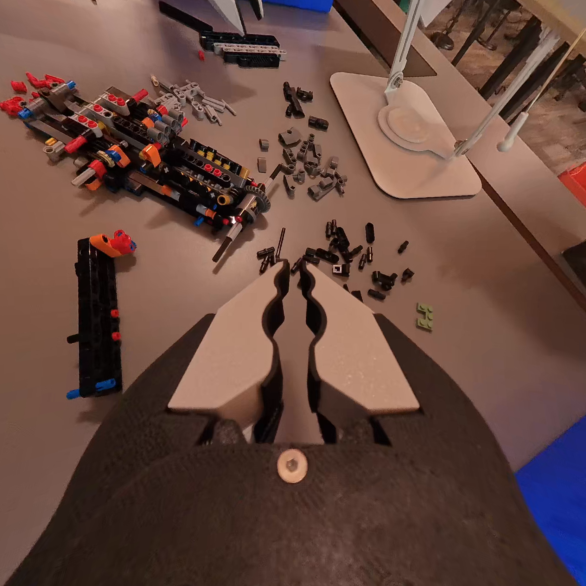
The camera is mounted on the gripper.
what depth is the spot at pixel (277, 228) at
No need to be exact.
about 9 in

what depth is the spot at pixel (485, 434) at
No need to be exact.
about 2 in

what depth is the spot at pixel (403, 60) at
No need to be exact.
about 13 in

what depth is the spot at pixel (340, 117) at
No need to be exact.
about 13 in

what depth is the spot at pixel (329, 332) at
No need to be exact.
about 3 in

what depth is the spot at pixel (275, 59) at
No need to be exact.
about 13 in

